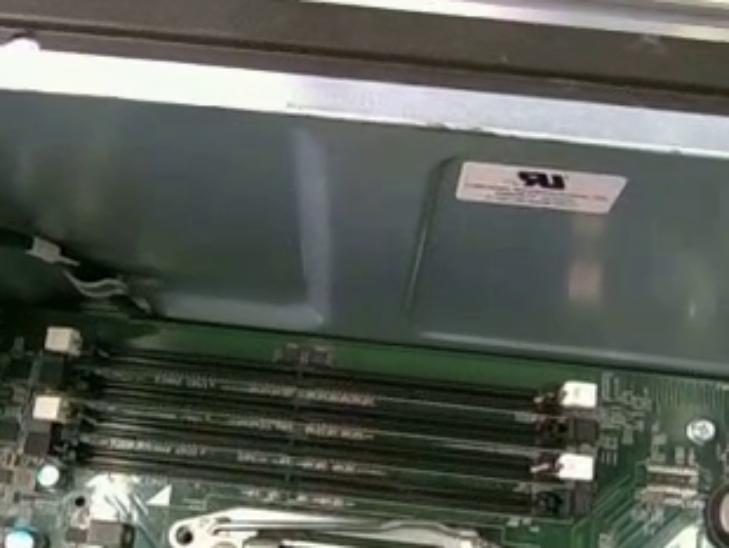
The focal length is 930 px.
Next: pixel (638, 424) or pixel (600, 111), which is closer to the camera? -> Pixel (600, 111).
